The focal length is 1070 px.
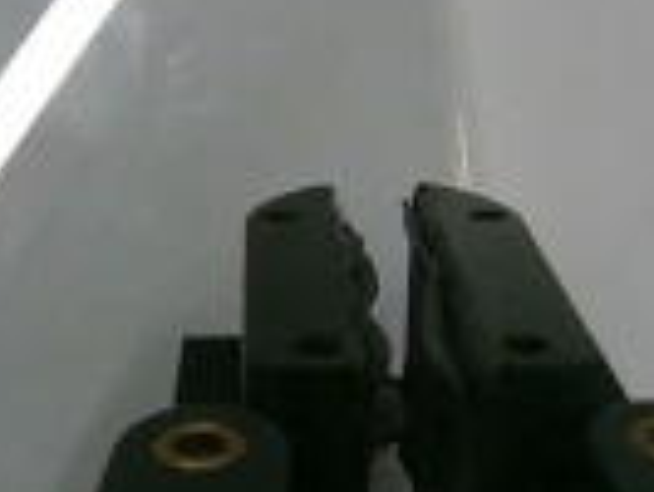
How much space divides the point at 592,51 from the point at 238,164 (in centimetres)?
4.9

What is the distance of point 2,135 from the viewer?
4.88 inches

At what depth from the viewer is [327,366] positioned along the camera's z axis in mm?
79

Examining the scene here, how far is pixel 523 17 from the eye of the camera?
0.140 meters

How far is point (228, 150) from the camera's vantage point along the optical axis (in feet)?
0.415

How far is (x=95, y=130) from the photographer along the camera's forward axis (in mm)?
126

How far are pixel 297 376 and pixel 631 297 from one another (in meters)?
0.059

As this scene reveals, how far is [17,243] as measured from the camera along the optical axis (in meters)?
0.118

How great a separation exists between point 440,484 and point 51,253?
54 millimetres

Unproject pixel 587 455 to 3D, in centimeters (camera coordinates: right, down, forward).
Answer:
(1.8, 1.5, 7.4)

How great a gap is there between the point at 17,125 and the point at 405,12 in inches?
1.98

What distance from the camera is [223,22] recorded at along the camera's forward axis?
134 mm

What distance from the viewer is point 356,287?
96 mm

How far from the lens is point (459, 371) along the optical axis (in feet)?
0.273

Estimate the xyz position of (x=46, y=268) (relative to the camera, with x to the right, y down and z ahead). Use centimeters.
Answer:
(-3.1, 0.3, 11.8)

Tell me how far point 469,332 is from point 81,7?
7.4 centimetres

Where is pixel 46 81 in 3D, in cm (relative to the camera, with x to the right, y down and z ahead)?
(-3.3, -1.9, 12.8)
